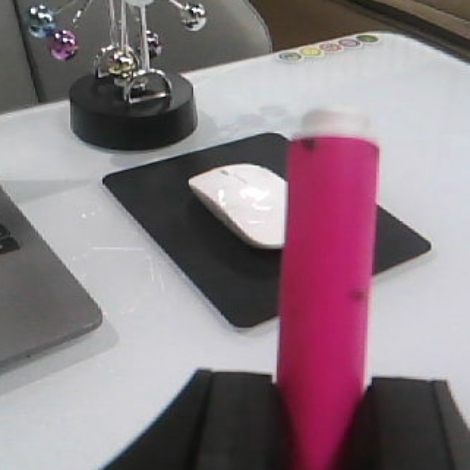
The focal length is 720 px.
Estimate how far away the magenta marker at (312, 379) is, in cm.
10.9
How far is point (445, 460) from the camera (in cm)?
9.2
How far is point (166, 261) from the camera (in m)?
0.477
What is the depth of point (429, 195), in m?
0.565
